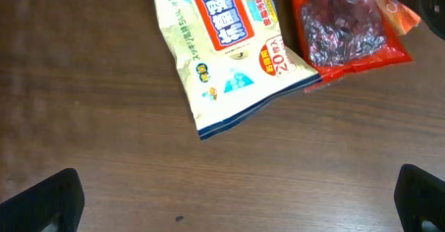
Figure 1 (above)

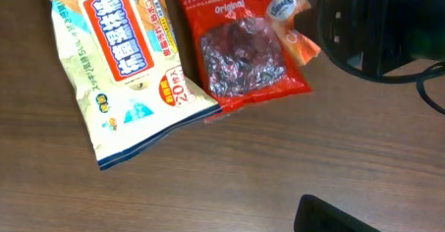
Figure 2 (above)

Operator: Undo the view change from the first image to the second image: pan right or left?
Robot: Left.
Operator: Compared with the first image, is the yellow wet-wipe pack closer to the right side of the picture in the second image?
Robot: No.
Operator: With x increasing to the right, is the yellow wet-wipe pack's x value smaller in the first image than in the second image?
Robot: No.
